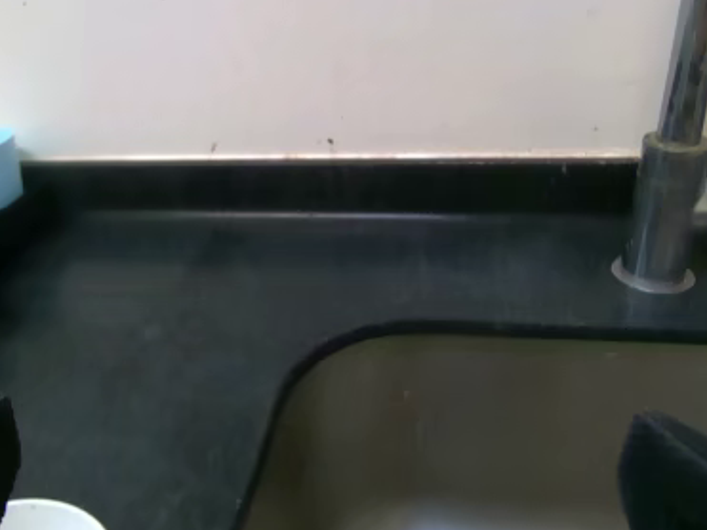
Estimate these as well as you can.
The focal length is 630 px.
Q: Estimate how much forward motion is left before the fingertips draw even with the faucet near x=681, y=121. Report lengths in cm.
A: 26 cm forward.
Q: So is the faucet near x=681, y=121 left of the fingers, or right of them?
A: My answer: right.
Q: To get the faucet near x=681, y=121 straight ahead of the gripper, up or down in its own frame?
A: You'd move down.
